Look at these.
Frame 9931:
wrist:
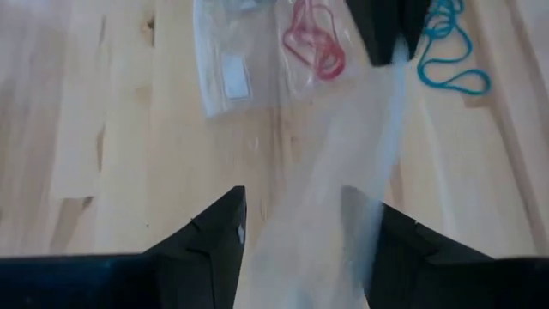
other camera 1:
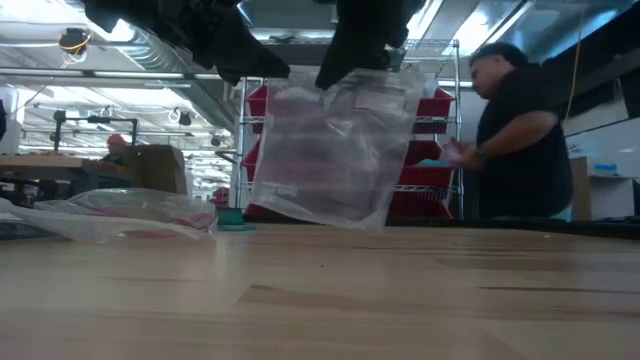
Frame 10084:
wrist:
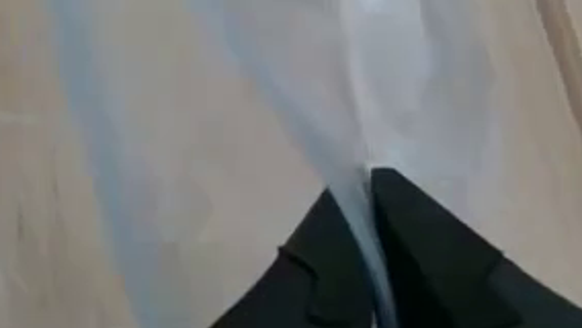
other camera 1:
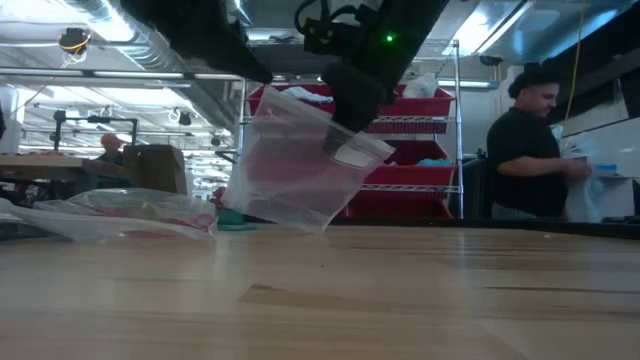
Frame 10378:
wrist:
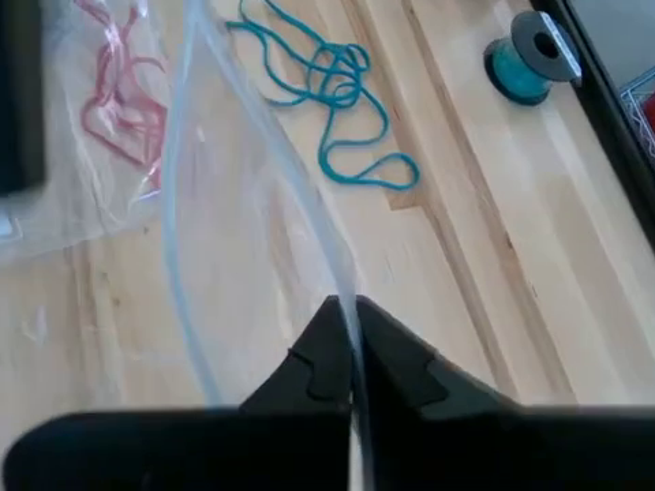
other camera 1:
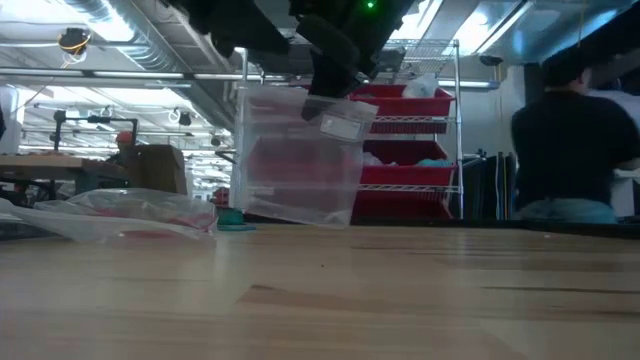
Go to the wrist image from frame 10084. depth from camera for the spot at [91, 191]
~19.5 cm.
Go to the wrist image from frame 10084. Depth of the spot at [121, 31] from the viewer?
~20.2 cm.
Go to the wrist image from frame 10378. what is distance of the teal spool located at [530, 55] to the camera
~34.6 cm.
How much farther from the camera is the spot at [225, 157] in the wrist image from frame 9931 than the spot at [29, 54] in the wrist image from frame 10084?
6.5 cm.
